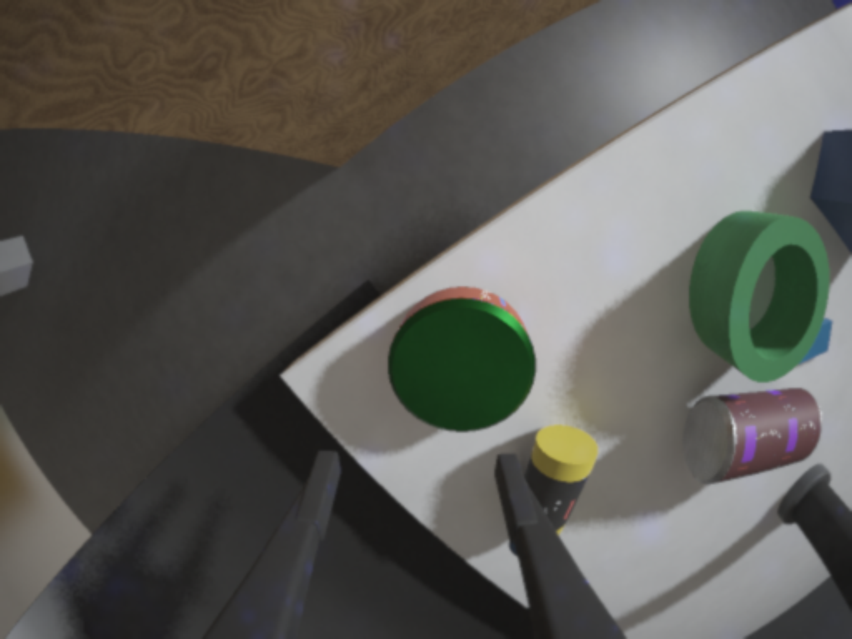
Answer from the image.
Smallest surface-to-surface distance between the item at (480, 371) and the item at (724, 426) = 140 millimeters
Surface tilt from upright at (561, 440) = 0°
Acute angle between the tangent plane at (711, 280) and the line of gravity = 0°
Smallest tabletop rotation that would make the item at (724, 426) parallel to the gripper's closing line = 2°
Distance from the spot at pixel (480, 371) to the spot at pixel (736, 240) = 176 millimeters
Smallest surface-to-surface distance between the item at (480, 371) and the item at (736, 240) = 119 millimeters
